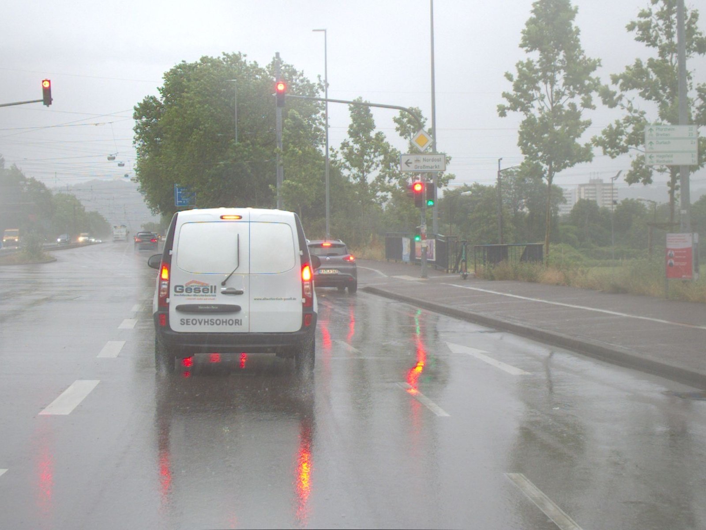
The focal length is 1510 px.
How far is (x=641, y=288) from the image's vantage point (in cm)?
3171

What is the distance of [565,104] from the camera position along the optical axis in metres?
44.6

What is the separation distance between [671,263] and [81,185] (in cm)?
1860

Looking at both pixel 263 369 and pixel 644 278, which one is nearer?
pixel 263 369

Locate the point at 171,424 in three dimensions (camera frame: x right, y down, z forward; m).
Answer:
(-1.88, 1.64, 15.64)

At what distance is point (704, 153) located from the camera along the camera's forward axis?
93.9 ft

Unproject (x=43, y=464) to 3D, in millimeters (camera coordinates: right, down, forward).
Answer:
(-2011, 1283, 9772)

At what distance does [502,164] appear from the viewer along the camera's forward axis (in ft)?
166

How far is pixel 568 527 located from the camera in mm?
7999

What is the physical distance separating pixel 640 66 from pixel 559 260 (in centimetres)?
1120

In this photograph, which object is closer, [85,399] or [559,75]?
[85,399]

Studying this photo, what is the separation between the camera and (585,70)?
4387cm

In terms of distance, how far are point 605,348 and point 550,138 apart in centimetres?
2590

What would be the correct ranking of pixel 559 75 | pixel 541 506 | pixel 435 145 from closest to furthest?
1. pixel 541 506
2. pixel 559 75
3. pixel 435 145

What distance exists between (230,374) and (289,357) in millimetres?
839

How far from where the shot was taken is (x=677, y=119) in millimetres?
31897

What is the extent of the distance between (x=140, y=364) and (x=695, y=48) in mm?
16432

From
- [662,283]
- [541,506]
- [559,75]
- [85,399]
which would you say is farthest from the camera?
[559,75]

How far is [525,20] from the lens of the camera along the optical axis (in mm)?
49984

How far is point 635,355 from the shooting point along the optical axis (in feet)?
58.6

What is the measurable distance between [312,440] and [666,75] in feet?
65.5

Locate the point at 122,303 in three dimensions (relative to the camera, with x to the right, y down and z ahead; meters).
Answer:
(-2.42, 0.39, 15.77)
